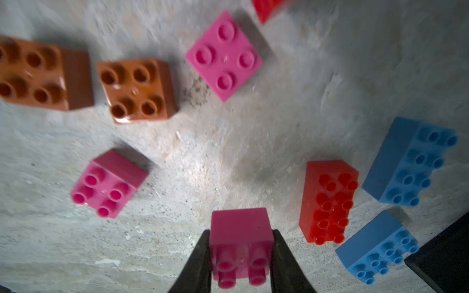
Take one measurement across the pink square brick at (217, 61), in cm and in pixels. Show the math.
Real size: about 3.0 cm
Edge pixels: (201, 76), (246, 37)
Size in the image = sqrt((246 - 201)^2 + (76 - 37)^2) = 60 px
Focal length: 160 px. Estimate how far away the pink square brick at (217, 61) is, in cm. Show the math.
Depth = focal length * real size / size in the image = 160 * 3.0 / 60 = 8.0 cm
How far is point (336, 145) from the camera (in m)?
0.131
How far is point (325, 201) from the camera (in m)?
0.122
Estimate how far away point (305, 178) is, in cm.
13.9
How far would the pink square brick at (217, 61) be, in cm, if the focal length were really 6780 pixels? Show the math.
Depth = focal length * real size / size in the image = 6780 * 3.0 / 60 = 339.0 cm
